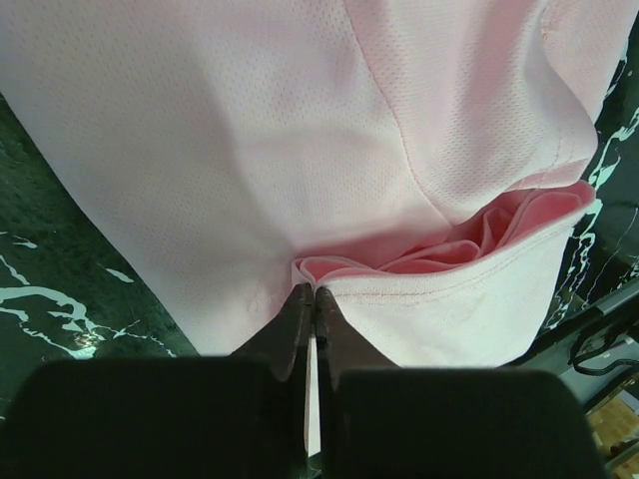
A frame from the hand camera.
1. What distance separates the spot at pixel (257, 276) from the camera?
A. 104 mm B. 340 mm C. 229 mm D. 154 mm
D
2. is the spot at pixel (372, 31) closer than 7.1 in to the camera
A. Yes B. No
A
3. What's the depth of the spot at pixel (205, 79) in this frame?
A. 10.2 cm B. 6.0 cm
A
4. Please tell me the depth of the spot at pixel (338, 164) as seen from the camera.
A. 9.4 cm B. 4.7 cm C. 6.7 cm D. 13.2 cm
D
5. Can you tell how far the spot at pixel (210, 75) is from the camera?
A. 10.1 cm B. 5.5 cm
A
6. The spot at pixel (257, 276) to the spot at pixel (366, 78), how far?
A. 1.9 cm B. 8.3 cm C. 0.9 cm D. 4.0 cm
B
